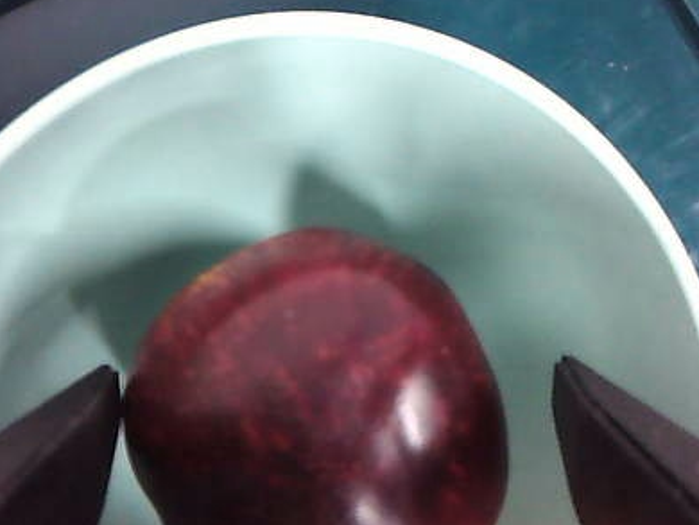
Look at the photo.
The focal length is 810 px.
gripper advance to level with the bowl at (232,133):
3.2 centimetres
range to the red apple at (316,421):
10.5 centimetres
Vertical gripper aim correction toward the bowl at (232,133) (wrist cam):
up
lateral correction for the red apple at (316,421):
left by 0.4 centimetres
